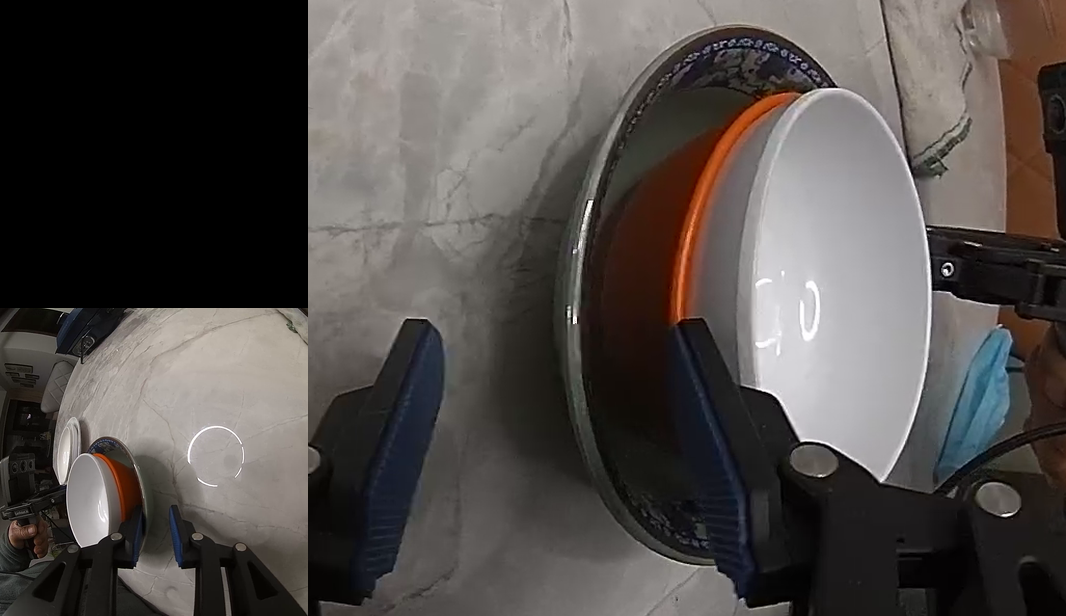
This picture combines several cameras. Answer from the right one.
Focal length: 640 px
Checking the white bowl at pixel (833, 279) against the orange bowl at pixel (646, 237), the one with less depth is the orange bowl.
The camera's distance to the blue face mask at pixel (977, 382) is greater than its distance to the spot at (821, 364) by 0.291 metres.
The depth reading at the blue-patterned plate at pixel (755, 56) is 0.163 metres.
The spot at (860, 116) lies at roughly 0.167 metres from the camera.
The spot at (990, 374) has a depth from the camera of 0.488 metres.
